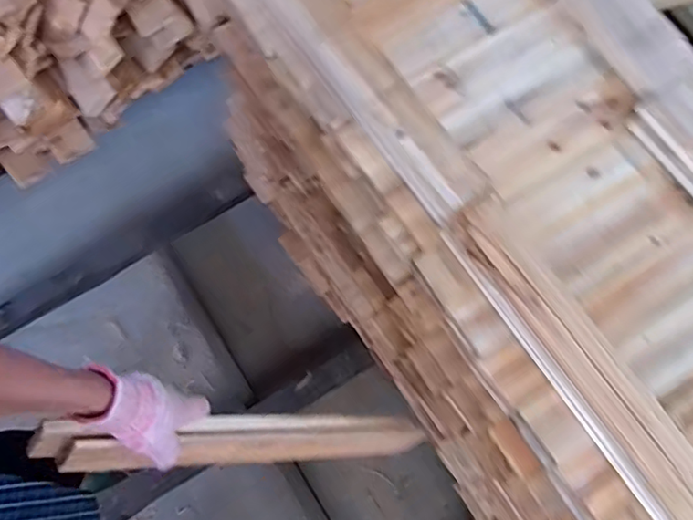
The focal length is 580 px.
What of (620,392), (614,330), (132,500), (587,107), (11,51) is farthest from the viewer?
(132,500)

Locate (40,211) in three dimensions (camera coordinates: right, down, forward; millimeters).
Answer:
(-730, -115, 1354)

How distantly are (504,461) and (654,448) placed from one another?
18.4 cm

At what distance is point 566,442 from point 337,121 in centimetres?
48.3

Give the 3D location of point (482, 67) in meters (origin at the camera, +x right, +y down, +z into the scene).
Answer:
(0.184, -0.262, 0.806)

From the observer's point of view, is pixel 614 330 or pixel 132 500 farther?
pixel 132 500

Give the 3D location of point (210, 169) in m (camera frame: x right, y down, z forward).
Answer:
(-0.312, -0.206, 1.316)

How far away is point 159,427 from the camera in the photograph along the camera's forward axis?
55.8 centimetres

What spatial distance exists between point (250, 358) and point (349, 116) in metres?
0.659

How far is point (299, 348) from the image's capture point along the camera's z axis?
3.961ft

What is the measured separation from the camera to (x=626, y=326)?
0.696 meters

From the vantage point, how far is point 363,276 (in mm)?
890

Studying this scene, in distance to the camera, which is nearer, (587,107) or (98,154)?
(587,107)

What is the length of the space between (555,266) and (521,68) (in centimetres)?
28.0

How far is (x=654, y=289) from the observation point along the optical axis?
716mm

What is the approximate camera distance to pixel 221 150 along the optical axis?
1325 millimetres

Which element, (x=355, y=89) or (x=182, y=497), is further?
(x=182, y=497)

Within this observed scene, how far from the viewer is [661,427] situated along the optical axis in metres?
0.606

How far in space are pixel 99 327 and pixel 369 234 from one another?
73.3 centimetres

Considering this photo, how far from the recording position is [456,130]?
0.772 m

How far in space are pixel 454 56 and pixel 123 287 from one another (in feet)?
2.710

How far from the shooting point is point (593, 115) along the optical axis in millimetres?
790

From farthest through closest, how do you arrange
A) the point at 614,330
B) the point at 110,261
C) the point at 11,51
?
1. the point at 110,261
2. the point at 11,51
3. the point at 614,330
